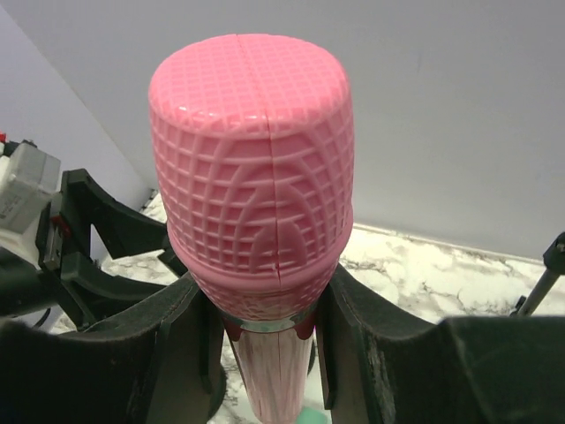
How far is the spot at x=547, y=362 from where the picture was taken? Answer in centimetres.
That's 3.1 cm.

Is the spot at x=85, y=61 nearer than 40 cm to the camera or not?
no

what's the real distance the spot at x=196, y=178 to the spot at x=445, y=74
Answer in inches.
It's about 16.4 in.

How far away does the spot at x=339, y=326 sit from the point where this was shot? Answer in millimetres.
Somewhere near 79 mm.

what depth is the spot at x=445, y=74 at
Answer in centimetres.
Approximately 38.8 cm.

